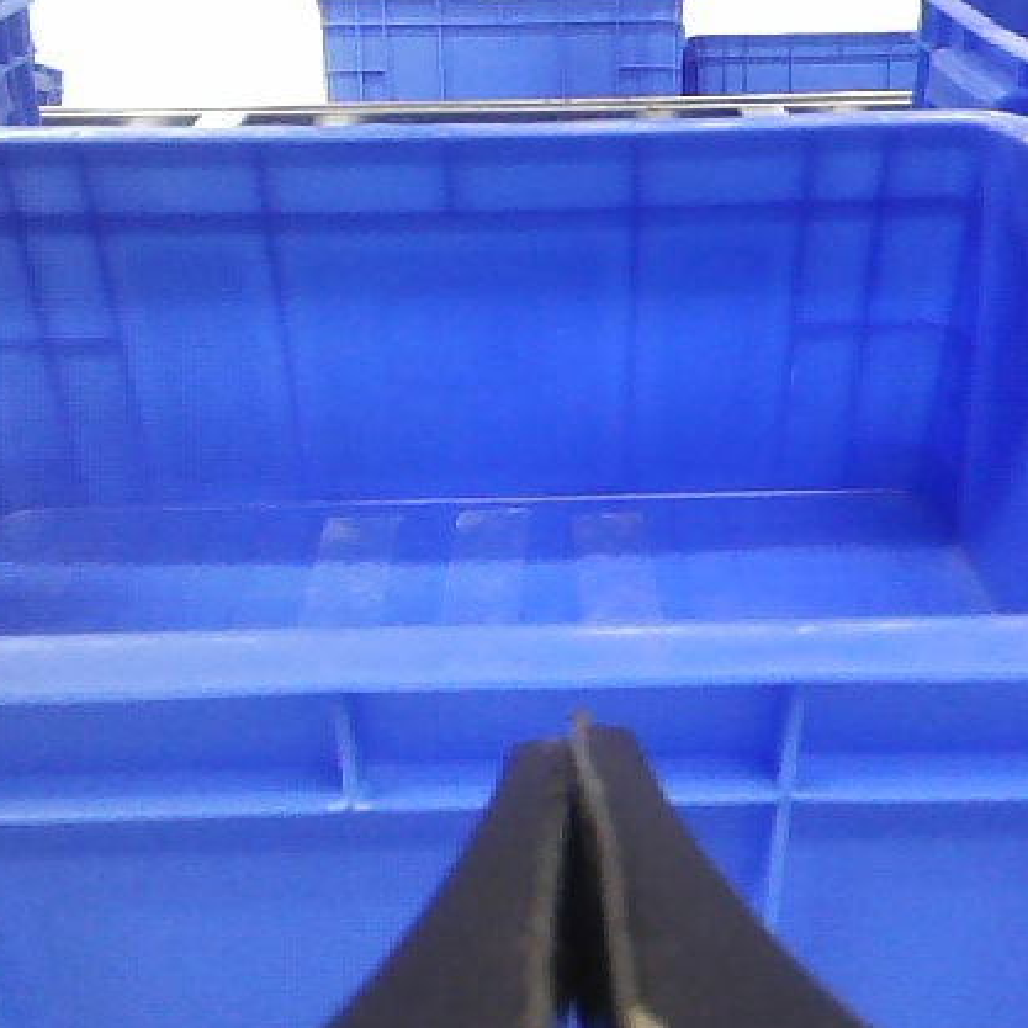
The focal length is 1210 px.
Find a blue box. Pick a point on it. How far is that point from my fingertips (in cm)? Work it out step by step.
Where the fingertips would meet: at (580, 827), depth ≈ 11.7 cm
Blue box: at (575, 43), depth ≈ 134.1 cm
Forward = object depth − fingertip depth = 134.1 − 11.7 = 122.4 cm
Right of the fingertips ≈ 2.5 cm
Down from the fingertips ≈ -52.8 cm
Straight-line distance = √(forward² + right² + down²) = √(122.4² + 2.5² + (-52.8)²) = 133.3 cm
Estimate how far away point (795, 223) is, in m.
0.46
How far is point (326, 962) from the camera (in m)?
0.22
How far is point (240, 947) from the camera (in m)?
0.21
